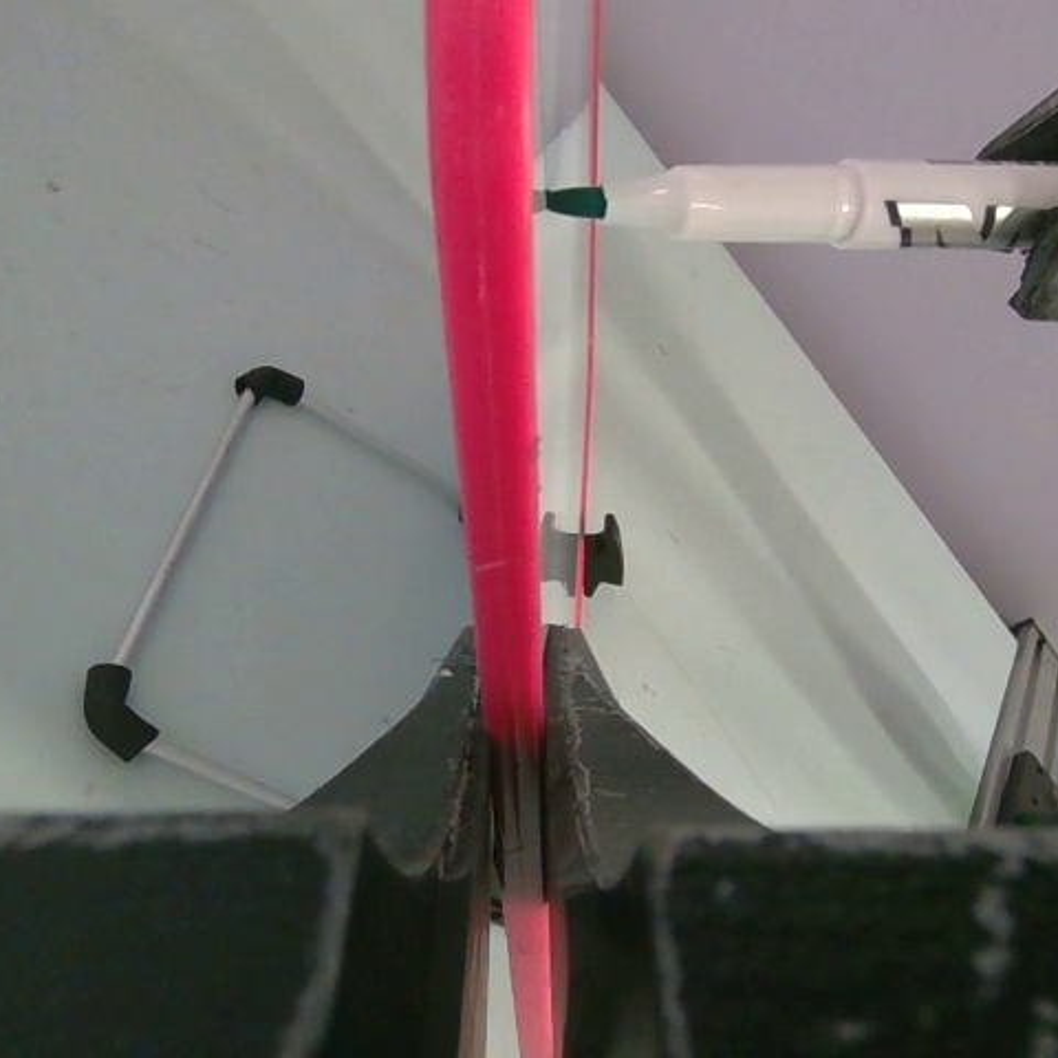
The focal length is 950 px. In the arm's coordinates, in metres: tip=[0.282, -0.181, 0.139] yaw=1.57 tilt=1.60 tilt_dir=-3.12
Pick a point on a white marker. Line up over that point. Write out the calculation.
White marker: at (856, 203)
Where the gripper would land: (171, 911)
Error right in the picture ≈ -0.012 m (measured parallel to the ground, though from here the point appears right of the landing spot)
Error up in the picture ≈ 0.016 m
Picture right, in the arm's axes = (cos(yaw), sin(yaw)) = (cos(1.57), sin(1.57)) = (0.001, 1.000)
Picture up, in the arm's axes = (-sin(yaw), cos(yaw)) = (-1.000, 0.001)
Move = error right × picture right + error up × picture up = -0.012 × (0.001, 1.000) + 0.016 × (-1.000, 0.001) = (-0.016, -0.012) m
New position = tip + move = (0.282, -0.181) + (-0.016, -0.012) = (0.266, -0.193) m
Length of the move = √((-0.016)² + (-0.012)²) = 0.02000 m
Lined up before the move (within 0.02 m)? 0.02000 ≥ 0.02, so no
